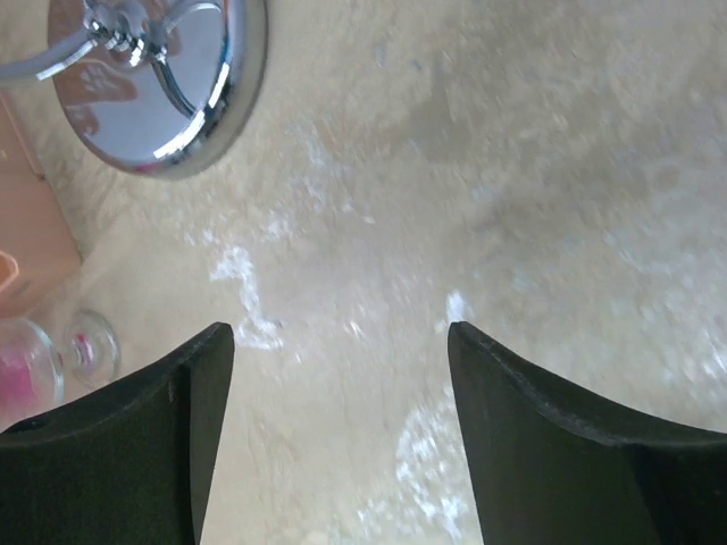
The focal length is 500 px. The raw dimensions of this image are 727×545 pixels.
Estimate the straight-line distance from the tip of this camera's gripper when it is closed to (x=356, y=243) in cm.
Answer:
9.3

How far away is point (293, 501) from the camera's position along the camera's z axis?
27.5cm

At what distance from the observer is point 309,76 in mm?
235

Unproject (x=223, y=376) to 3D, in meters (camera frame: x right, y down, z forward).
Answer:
(-0.038, 0.028, 0.133)

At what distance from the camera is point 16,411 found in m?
0.266

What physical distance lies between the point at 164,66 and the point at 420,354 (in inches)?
7.62

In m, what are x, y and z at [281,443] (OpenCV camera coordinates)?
(-0.046, 0.096, 0.273)

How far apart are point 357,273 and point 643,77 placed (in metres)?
0.138

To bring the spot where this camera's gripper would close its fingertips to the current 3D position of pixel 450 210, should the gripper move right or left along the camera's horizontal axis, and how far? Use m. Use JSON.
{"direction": "right", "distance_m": 0.044}

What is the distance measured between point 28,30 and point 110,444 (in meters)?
0.363

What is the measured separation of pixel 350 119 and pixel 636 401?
169 mm

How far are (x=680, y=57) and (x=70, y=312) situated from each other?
14.66 inches

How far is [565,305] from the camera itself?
20.0 cm

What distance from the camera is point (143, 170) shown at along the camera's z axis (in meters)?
0.265

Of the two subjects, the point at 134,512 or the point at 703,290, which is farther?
the point at 703,290

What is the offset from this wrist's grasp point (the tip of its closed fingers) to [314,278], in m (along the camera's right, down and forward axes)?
(-0.018, -0.014, 0.100)

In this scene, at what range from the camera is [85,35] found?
0.230 m

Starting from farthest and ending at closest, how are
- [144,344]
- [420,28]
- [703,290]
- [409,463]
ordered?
1. [144,344]
2. [409,463]
3. [420,28]
4. [703,290]

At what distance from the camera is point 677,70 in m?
0.175

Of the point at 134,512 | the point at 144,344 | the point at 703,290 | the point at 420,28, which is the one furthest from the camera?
the point at 144,344

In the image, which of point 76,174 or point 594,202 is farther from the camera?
point 76,174

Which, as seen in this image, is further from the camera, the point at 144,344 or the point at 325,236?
the point at 144,344

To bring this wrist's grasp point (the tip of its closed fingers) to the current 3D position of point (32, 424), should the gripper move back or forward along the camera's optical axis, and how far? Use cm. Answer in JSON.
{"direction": "back", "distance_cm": 7.5}

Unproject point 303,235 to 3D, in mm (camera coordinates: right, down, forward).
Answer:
(-30, -19, 248)

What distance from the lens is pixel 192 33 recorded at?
240 mm

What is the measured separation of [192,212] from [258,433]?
5.18 inches

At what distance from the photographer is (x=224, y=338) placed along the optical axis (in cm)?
13.4
